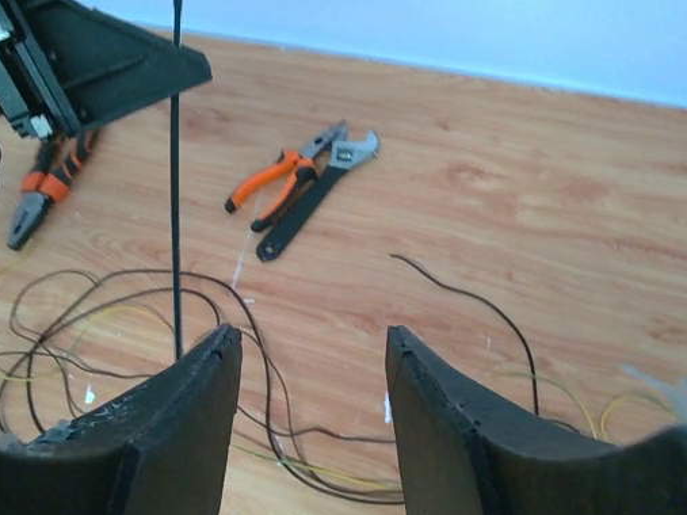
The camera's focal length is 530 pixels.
Compare the depth of point (499, 411) and point (607, 90). Which is farther?
point (607, 90)
Compare the depth of point (58, 149) and point (560, 297). Which is farther?
point (58, 149)
Compare the depth of point (442, 99) and point (423, 495). Which is farther?
point (442, 99)
distance camera point (497, 218)
Answer in inches. Digits only.
20.4
How far would I have to move to get from point (58, 149) to point (560, 297) in a straight line? Answer in inches. Digits only.
21.9
Point (497, 218) to point (442, 99), how far? Answer in inches. Digits only.
6.9
